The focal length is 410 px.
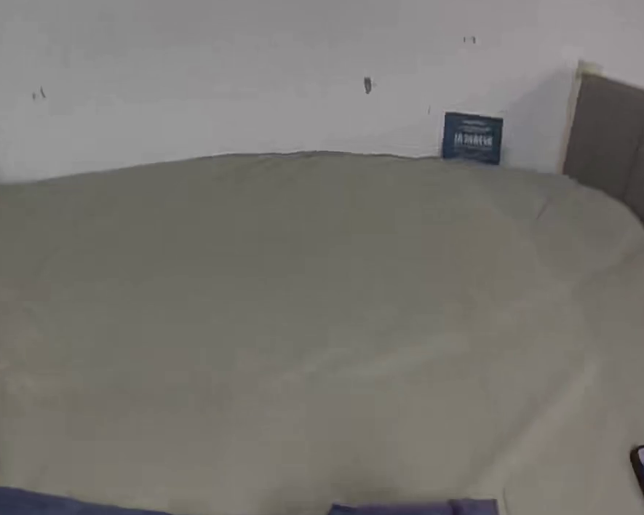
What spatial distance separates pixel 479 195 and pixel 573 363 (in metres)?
0.497

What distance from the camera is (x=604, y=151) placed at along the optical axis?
0.867 m

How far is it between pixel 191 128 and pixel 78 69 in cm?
40.6

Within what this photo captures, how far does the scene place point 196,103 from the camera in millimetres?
1101

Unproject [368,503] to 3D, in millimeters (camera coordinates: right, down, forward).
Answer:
(38, 187, 277)

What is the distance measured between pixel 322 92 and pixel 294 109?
9.0cm

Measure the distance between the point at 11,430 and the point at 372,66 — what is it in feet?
3.659

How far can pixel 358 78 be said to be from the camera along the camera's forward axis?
1.083m

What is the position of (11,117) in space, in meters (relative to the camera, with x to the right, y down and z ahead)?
(-0.986, -0.518, 1.071)

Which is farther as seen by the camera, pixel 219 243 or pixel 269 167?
pixel 269 167

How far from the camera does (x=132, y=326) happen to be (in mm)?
453

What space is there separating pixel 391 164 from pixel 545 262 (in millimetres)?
527

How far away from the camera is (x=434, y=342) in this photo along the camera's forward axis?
43.6cm

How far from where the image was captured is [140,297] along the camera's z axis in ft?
1.653

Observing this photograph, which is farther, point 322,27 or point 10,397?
point 322,27

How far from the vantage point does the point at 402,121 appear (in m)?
1.140

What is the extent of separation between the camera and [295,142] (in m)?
1.161

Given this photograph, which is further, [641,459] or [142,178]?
[142,178]

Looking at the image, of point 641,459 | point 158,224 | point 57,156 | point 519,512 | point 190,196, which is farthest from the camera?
point 57,156

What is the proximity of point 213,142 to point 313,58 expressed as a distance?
36.4 cm

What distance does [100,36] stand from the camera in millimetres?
987

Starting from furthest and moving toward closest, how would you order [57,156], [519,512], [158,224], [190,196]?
[57,156], [190,196], [158,224], [519,512]

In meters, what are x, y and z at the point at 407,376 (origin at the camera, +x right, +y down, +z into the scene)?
(0.086, 0.116, 0.393)
